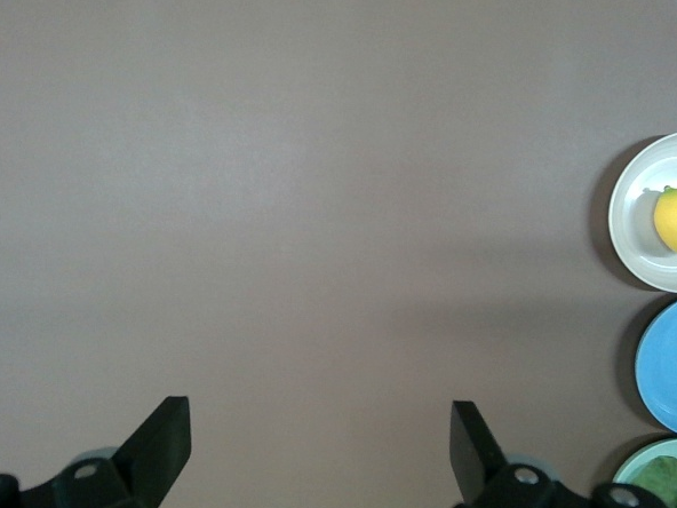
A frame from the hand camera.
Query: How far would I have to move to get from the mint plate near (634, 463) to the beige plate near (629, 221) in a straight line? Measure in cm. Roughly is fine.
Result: That's roughly 32 centimeters.
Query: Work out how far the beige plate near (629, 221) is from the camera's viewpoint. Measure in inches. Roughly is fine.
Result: It's about 21 inches away.
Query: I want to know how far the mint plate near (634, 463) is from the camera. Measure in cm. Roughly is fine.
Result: It's roughly 57 centimeters from the lens.
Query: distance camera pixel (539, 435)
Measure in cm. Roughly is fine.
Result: 59 centimeters.
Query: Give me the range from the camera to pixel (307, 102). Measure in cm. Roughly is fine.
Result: Around 56 centimeters.
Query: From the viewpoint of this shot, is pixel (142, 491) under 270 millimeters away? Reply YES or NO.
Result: YES
